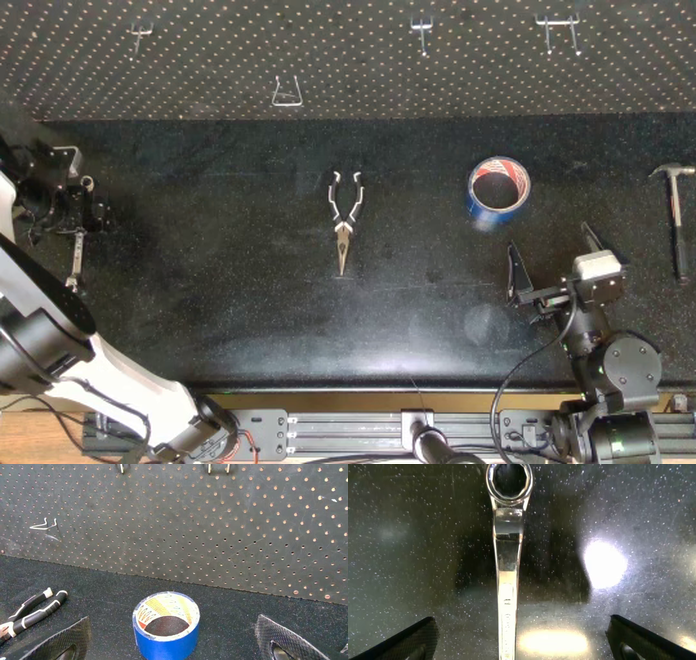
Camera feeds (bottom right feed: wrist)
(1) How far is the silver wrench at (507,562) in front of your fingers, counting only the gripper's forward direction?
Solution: The axial distance from the jaws to the silver wrench at (507,562) is 1.5 cm.
